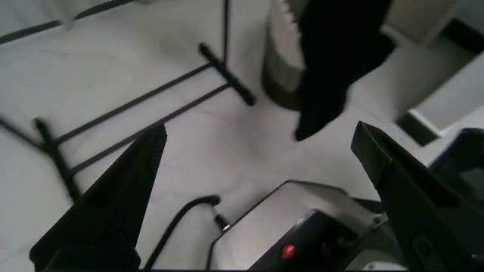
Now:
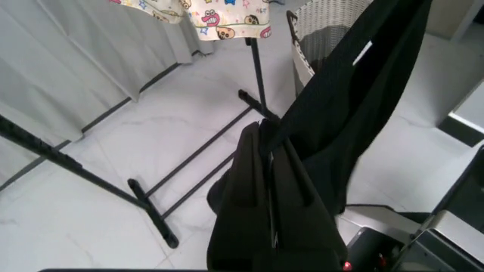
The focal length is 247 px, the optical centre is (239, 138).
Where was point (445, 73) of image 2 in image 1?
[410, 73]
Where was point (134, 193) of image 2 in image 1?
[41, 136]
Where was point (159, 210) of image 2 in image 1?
[70, 162]
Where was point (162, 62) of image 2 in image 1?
out of view
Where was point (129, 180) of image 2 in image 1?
[37, 120]
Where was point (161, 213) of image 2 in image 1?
[71, 166]
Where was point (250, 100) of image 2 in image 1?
[211, 57]
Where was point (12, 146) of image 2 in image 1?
out of view
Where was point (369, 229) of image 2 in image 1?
[319, 212]
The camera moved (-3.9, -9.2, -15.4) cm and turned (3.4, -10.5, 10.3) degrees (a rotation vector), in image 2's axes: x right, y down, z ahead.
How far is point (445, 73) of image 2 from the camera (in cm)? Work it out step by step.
Match in image 1: (410, 73)
Lens distortion: small
Corrected for the turn = (410, 73) rotated by (-3.4, 10.5, -10.3) degrees = (467, 42)
Parallax in y = 42 - 73 = -31 px
Pixels from centre = 42 - 138 = -96 px
Depth = (focal length * move down - pixels from centre * move ahead) / parallax = (247 * (-9.2) - (-96) * (-15.4)) / (-31) = (-2272.4 - 1478.4) / (-31) = -3750.8 / (-31) = 121.0 cm
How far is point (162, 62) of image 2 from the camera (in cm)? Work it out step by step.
Match in image 1: out of view, so can't triangulate
Estimated depth ≈ 148.4 cm
